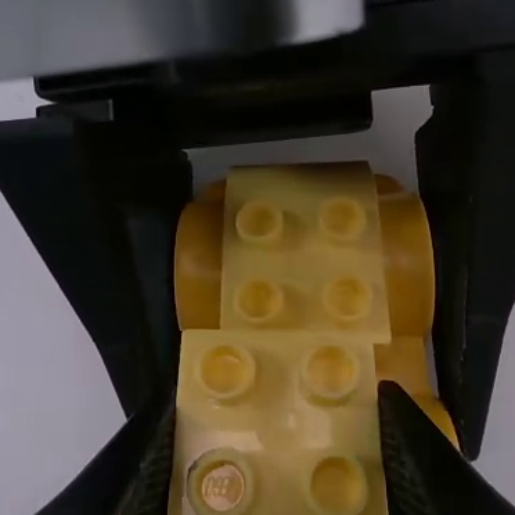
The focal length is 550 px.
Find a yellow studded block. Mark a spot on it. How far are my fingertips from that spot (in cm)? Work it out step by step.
Where the fingertips would meet: pixel (281, 414), depth ≈ 9.5 cm
Yellow studded block: pixel (301, 223), depth ≈ 10.6 cm
Forward = object depth - fingertip depth = 10.6 - 9.5 = 1.1 cm
Right of the fingertips ≈ 0.4 cm
Down from the fingertips ≈ -3.3 cm
Total distance = √(forward² + right² + down²) = √(1.1² + 0.4² + (-3.3)²) = 3.5 cm
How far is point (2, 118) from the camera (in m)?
0.179
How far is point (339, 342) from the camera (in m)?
0.089
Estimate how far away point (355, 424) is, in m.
0.084
